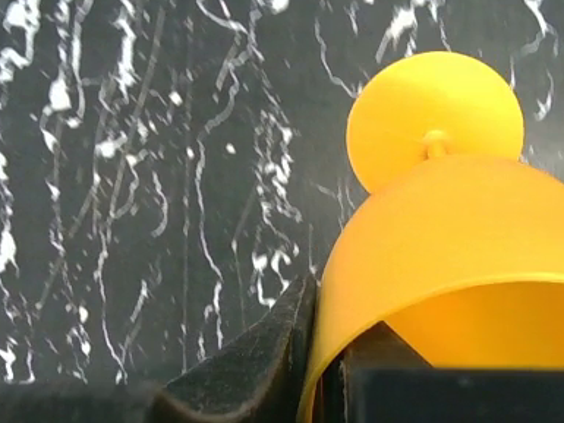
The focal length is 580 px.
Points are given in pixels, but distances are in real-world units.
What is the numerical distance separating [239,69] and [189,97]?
0.120 ft

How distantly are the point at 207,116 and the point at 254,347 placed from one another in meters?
0.29

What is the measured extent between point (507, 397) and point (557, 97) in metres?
0.33

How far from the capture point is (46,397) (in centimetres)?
3.5

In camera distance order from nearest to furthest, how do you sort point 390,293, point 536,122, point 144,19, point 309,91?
point 390,293 → point 536,122 → point 309,91 → point 144,19

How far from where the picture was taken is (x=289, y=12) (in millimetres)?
360

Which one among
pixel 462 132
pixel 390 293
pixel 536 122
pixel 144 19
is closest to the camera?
pixel 390 293

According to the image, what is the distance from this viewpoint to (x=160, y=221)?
0.38m

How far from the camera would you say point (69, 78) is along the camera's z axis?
1.294 feet

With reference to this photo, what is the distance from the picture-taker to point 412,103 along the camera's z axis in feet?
0.76

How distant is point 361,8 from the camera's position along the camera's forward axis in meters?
0.35

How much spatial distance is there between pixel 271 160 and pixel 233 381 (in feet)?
0.94

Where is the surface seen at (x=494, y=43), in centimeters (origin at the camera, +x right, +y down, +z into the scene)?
(12.6, -10.0, 33.0)

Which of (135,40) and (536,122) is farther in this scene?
(135,40)

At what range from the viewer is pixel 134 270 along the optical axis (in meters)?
0.38

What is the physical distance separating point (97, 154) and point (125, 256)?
0.226 ft

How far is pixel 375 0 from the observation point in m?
0.35

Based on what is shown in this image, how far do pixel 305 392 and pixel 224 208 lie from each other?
275mm

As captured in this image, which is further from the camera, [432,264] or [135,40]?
[135,40]

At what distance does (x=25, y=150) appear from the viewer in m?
0.40

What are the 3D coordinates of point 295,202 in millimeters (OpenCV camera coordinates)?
(9, -5, 358)

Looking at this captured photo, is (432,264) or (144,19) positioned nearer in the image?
(432,264)

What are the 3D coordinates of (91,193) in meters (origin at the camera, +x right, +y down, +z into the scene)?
(-0.122, -0.011, 0.391)
